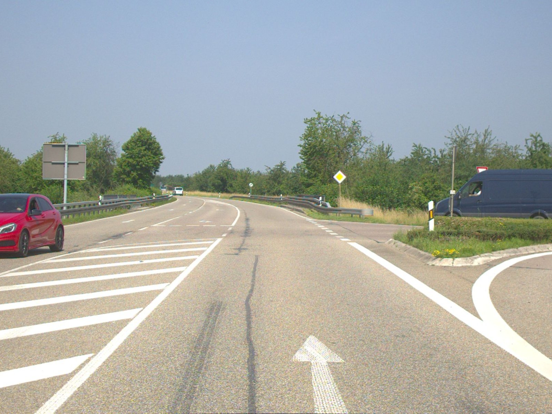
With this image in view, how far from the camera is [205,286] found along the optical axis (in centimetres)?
1894

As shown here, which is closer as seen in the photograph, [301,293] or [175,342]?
[175,342]

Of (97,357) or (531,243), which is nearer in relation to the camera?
(97,357)

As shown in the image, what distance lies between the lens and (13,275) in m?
21.2

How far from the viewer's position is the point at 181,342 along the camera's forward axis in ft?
39.6

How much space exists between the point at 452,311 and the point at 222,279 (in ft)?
19.1

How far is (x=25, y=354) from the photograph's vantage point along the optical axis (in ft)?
36.1

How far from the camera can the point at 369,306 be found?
16.2m

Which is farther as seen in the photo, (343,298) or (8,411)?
(343,298)

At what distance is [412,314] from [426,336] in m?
2.17

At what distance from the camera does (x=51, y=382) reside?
9443 millimetres

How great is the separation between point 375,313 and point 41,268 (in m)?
9.72

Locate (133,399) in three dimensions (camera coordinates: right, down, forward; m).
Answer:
(-1.07, 1.43, 8.87)

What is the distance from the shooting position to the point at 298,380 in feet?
31.9

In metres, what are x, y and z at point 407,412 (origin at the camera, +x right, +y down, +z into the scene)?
(0.93, 1.45, 8.40)

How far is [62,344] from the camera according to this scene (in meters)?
11.8

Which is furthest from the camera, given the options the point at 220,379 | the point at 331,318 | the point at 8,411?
the point at 331,318

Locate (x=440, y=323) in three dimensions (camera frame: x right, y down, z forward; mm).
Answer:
(1981, 1404, 14314)

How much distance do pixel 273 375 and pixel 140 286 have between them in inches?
352

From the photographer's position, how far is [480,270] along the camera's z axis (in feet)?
76.3

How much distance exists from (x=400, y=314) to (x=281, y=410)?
268 inches

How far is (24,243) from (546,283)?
1189cm

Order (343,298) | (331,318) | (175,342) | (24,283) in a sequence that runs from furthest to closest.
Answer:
(24,283) > (343,298) > (331,318) > (175,342)
